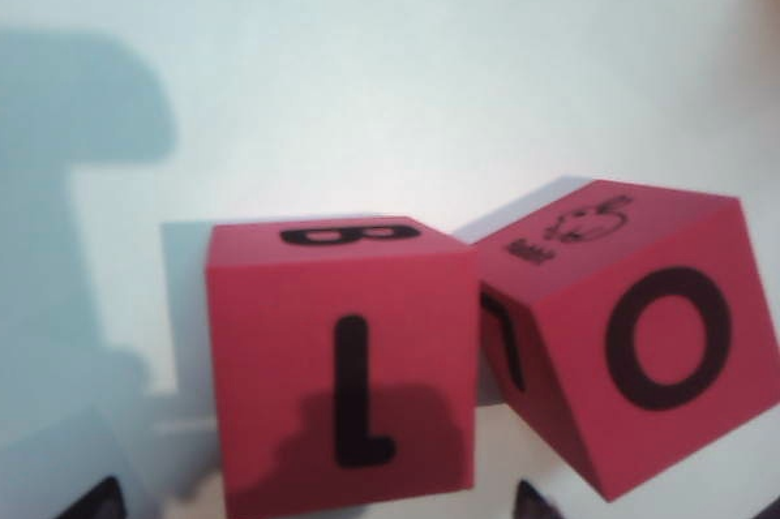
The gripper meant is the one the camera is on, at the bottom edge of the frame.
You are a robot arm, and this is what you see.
1. Sideways and up-down adjustment to point the claw at the red block located at [343, 321] in cm? Positive means right and up.
0.3, 1.5
2. Find the depth of the red block located at [343, 321]. I need it in cm.
11.3
